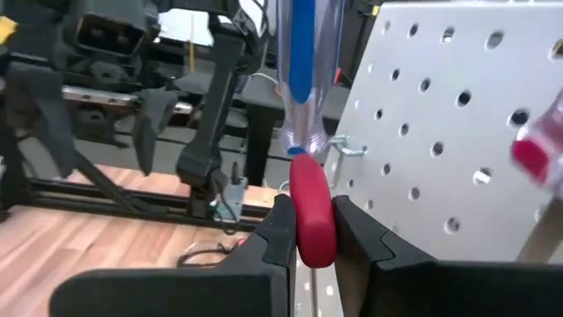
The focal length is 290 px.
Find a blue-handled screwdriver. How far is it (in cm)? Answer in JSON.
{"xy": [300, 61], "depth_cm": 12.7}
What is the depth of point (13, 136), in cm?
52.3
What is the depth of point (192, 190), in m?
0.584
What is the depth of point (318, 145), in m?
0.172
